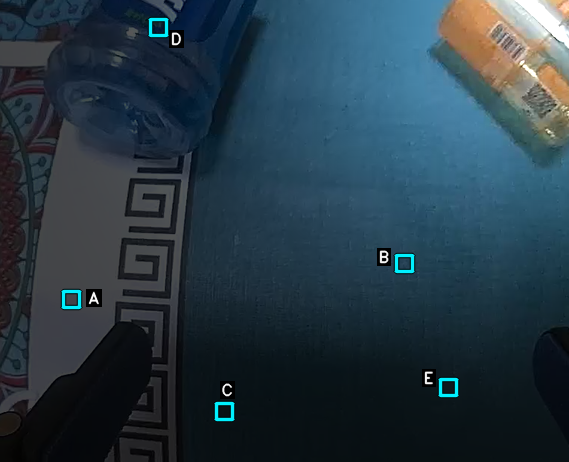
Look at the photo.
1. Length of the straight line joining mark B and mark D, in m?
0.126
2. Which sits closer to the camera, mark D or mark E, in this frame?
mark D
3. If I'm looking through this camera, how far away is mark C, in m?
0.161
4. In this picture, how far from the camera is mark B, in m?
0.179
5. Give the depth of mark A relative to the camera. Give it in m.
0.167
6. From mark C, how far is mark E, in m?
0.087
